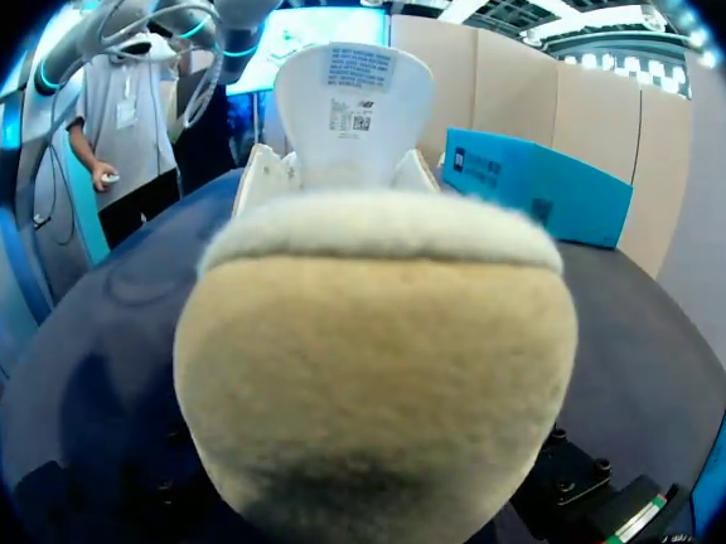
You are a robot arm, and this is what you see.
Report the depth difference of the spot at pixel (x=516, y=120) with respect to the spot at pixel (x=459, y=188). Use a full sentence.
Taking the spot at pixel (x=459, y=188) as the reference, the spot at pixel (x=516, y=120) is farther away by 107.0 cm.
Check whether the distance from the camera to the spot at pixel (x=155, y=294) is below 12 cm. (Y/N)
N
I'd like the distance from the camera to the spot at pixel (x=566, y=217). Use a full sentence.
The range from the camera to the spot at pixel (x=566, y=217) is 32.8 cm.
Between the spot at pixel (x=567, y=210) and the spot at pixel (x=537, y=92), what's closest to the camera? Use a full sentence.
For the spot at pixel (x=567, y=210) versus the spot at pixel (x=537, y=92), closer to the camera is the spot at pixel (x=567, y=210).
